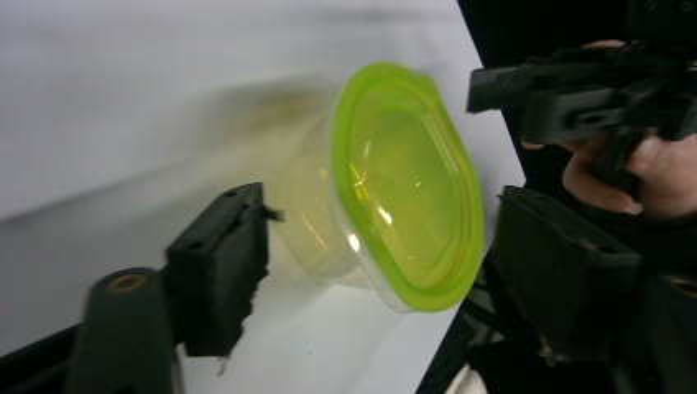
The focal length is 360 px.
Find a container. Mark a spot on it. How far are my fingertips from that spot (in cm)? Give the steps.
Where the fingertips would meet: pixel (379, 220), depth ~ 11.4 cm
Container: pixel (385, 191), depth ~ 14.1 cm
Ahead = object depth - fingertip depth = 14.1 - 11.4 = 2.7 cm
Right of the fingertips ~ 0.5 cm
Down from the fingertips ~ -1.0 cm
Straight-line distance = sqrt(ahead**2 + right**2 + down**2) = sqrt(2.7**2 + 0.5**2 + (-1.0)**2) = 2.9 cm
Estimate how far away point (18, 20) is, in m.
0.111
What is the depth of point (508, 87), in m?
0.212
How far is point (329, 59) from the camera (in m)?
0.221
